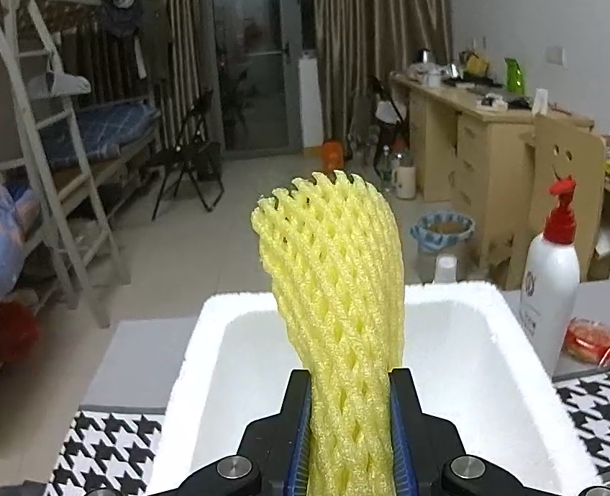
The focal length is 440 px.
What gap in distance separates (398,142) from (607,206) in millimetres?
2087

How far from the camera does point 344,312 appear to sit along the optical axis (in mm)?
118

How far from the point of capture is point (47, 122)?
1.513 m

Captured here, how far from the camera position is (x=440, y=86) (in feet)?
8.366

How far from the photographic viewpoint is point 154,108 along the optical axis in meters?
3.349

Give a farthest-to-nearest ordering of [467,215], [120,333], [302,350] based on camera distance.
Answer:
[467,215]
[120,333]
[302,350]

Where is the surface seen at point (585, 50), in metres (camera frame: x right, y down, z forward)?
(1.273, -0.946, 1.613)

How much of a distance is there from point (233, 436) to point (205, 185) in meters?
3.249

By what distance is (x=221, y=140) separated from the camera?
12.881 ft

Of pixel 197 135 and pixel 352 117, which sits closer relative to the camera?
pixel 197 135

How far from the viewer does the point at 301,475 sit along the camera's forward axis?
84mm

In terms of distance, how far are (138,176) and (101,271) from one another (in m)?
1.155

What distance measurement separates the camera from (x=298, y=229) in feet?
0.474

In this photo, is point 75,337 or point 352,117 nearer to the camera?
point 75,337

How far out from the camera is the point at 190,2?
319.4cm

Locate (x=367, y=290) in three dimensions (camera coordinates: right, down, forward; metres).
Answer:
(0.018, 0.012, 0.123)

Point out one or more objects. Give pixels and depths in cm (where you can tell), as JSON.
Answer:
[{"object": "yellow foam net", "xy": [339, 314]}, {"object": "open white box", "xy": [533, 379], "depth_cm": 17.6}]

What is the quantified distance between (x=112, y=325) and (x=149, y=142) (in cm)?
195.6
